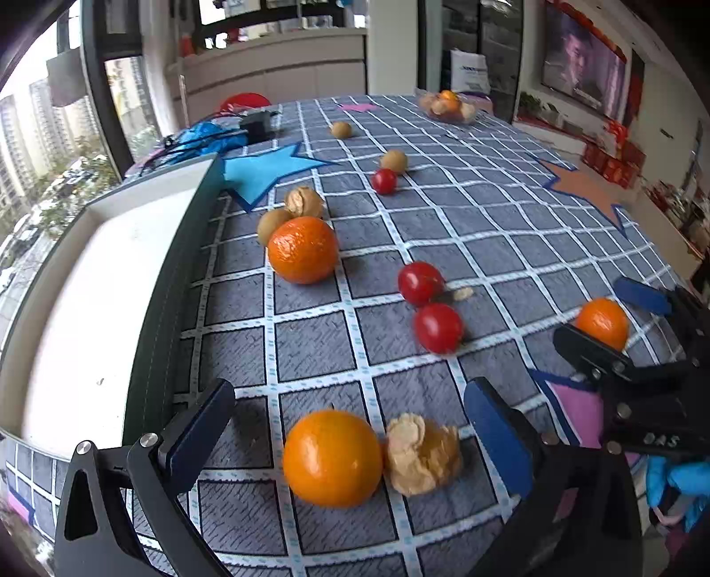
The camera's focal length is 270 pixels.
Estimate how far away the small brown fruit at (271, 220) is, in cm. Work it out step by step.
Physical size ≈ 2.5 cm
Edge pixels: (257, 237), (284, 208)
Size in the image = √((284 − 257)² + (237 − 208)²) = 40 px
Distance = focal length × physical size / size in the image = 270 × 2.5 / 40 = 16.9 cm
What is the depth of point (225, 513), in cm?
7.9
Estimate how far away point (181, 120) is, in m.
1.093
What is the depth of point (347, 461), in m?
0.071
